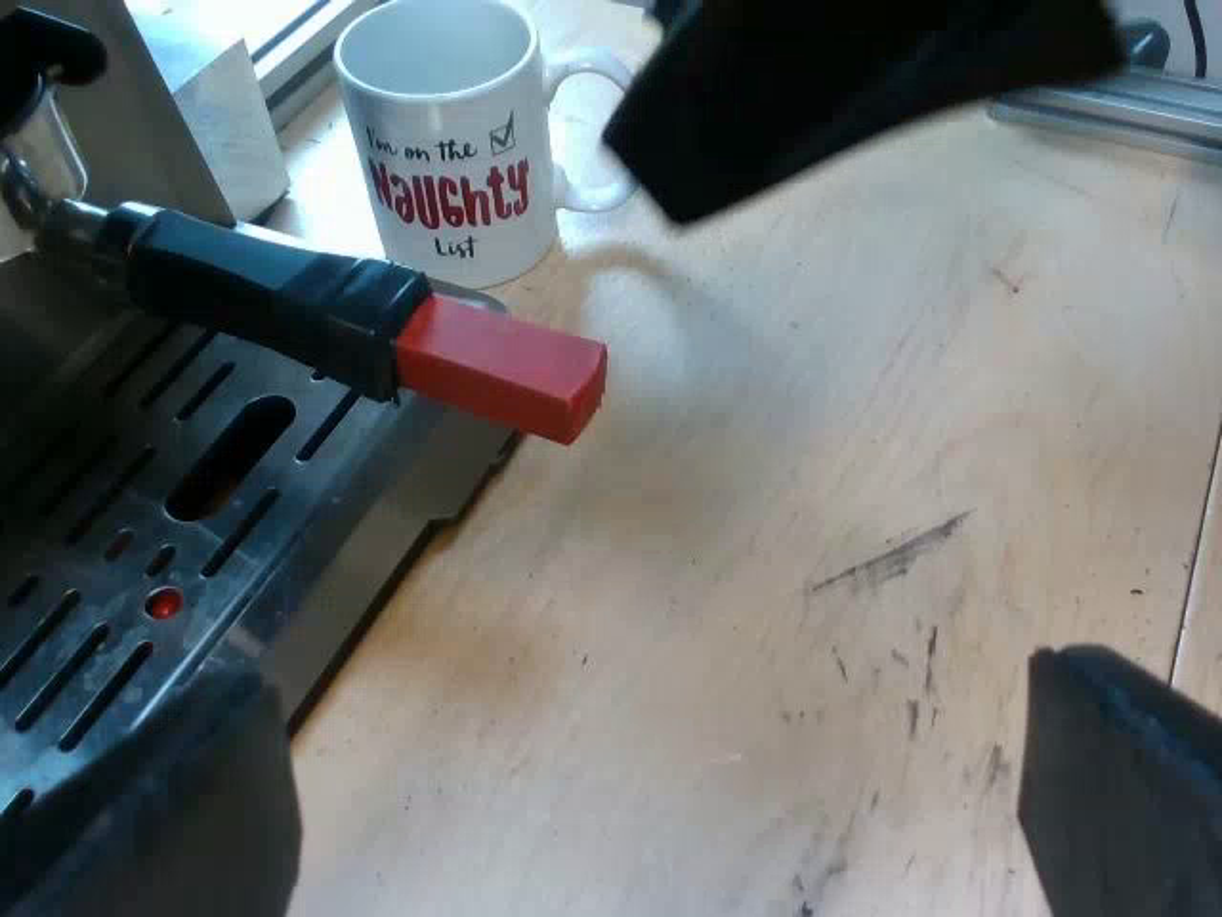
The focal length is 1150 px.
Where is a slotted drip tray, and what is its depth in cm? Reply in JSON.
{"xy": [214, 507], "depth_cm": 37.0}
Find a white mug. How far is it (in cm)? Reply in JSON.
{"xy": [478, 172], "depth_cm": 46.6}
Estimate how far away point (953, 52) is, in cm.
18.3
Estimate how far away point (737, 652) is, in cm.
38.8
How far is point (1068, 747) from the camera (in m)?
0.110
